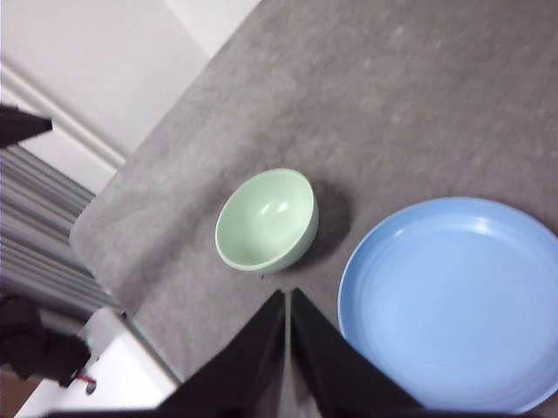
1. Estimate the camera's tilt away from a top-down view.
roughly 45°
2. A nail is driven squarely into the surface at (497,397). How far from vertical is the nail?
roughly 37°
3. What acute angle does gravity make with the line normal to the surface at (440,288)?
roughly 2°
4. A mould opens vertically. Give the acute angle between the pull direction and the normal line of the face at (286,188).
roughly 53°
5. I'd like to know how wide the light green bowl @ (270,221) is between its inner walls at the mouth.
roughly 5in
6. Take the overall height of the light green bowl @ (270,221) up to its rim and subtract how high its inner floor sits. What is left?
roughly 2in
